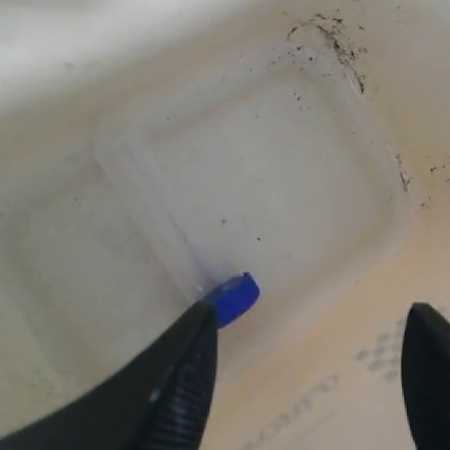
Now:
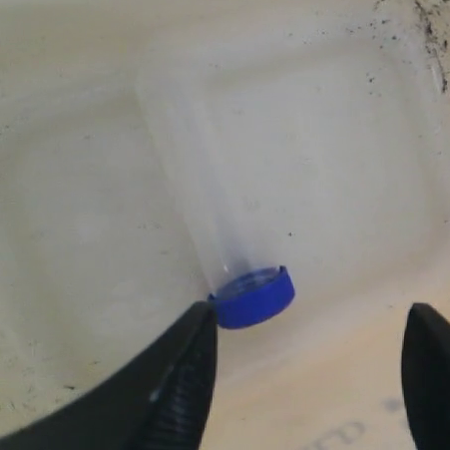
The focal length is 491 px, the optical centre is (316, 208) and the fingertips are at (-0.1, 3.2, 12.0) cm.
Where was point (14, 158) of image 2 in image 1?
[19, 229]
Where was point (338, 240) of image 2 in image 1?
[300, 236]
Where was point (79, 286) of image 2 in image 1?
[92, 321]
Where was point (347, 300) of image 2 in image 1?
[318, 285]
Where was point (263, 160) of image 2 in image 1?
[222, 185]
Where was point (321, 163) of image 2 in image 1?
[272, 175]
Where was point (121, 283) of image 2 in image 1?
[124, 313]
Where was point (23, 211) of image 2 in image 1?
[35, 268]
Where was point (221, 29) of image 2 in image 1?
[163, 89]
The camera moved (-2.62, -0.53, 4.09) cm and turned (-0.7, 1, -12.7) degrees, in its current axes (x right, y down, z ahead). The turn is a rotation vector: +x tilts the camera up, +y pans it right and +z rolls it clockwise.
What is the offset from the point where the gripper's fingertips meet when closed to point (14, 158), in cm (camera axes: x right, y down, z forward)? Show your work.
In image 1: (19, 229)
Lens distortion: small
Without the rotation = (19, 229) rotated by (0.7, -1, 12.7) degrees = (10, 156)
Parallax in x = 10 - 14 = -4 px, too small to triangulate
Estimated depth ≈ 18.1 cm
Right of the camera = (x - centre x) × depth / focal length = (14 - 316) × 18.1 / 491 = -11.1 cm
Down from the camera = (y - centre y) × depth / focal length = (158 - 208) × 18.1 / 491 = -1.8 cm
Offset = (right, down, depth) - fingertips = (-11.1, -1.8, 18.1) - (-0.1, 3.2, 12.0) = (-11.0, -5.0, 6.1) cm
Would the fingertips close on that exact spot? no
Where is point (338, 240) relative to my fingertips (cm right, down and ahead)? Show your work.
In image 1: (300, 236)
Lens distortion: small
Without the rotation = (300, 236) rotated by (0.7, -1, 12.7) degrees = (286, 225)
Parallax in x = 286 - 338 = -52 px
Pixels from centre = 286 - 316 = -30 px
Depth = (focal length × move right - pixels from centre × move ahead) / parallax = (491 × (-2.62) - (-30) × 4.09) / (-52) = (-1286.42 - (-122.7)) / (-52) = -1163.72 / (-52) = 22.4 cm
Right of the camera = (x - centre x) × depth / focal length = (338 - 316) × 22.4 / 491 = 1.0 cm
Down from the camera = (y - centre y) × depth / focal length = (240 - 208) × 22.4 / 491 = 1.5 cm
Offset = (right, down, depth) - fingertips = (1.0, 1.5, 22.4) - (-0.1, 3.2, 12.0) = (1.1, -1.7, 10.4) cm
Would the fingertips close on that exact spot? no
